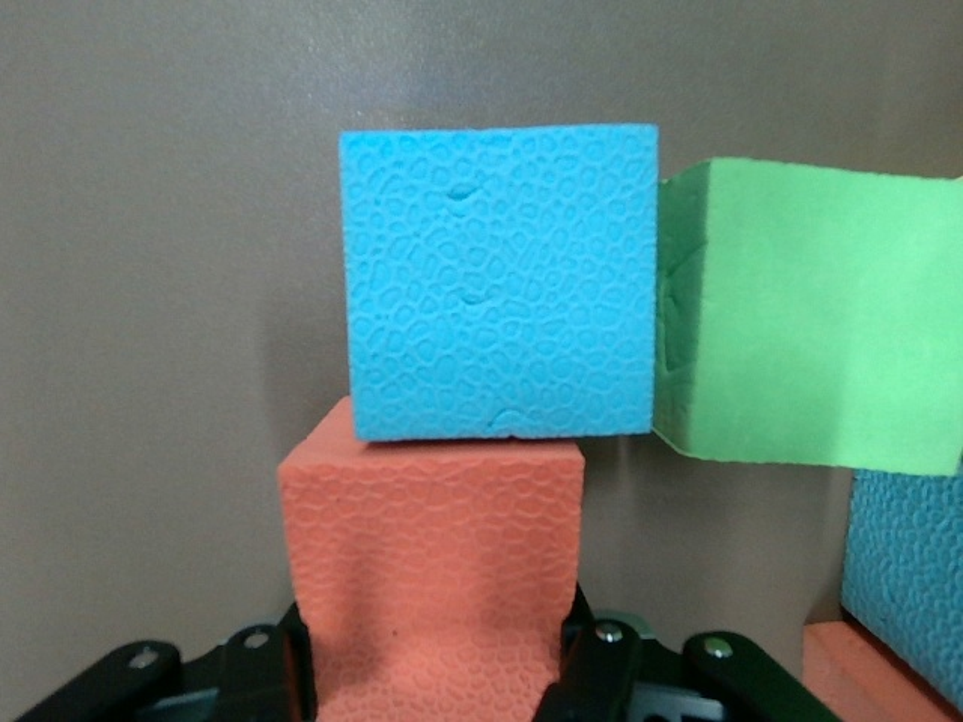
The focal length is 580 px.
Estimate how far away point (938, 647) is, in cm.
15.2
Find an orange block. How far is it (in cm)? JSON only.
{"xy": [432, 549], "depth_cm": 11.2}
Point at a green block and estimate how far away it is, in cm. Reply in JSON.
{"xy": [810, 349], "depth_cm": 11.6}
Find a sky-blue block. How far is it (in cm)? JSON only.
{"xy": [500, 247], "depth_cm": 10.9}
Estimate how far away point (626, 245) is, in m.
0.11
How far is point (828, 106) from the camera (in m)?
0.17
